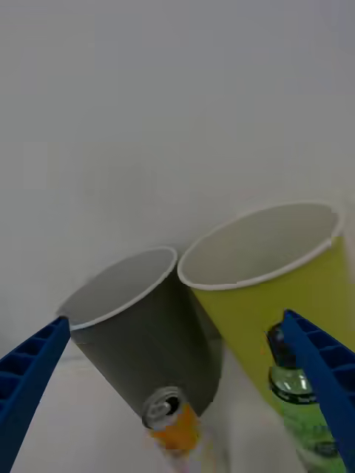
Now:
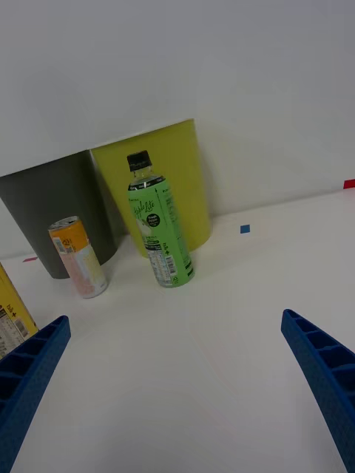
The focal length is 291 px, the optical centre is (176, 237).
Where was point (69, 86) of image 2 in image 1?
[141, 174]
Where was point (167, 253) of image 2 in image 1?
out of view
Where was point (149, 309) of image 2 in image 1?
out of view
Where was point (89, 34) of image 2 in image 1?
[162, 108]
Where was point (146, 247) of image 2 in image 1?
[308, 471]
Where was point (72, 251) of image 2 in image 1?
[180, 456]
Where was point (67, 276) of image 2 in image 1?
hidden
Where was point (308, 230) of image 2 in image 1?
out of view
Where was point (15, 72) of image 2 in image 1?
[75, 167]
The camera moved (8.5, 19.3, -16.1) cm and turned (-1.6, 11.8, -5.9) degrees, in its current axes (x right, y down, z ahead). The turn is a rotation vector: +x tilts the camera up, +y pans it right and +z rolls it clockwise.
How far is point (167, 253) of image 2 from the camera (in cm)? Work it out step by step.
In image 1: out of view, so can't triangulate
Depth by eye ≈ 42.8 cm
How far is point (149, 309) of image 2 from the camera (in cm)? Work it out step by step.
In image 1: out of view, so can't triangulate
Depth by eye ≈ 42.0 cm
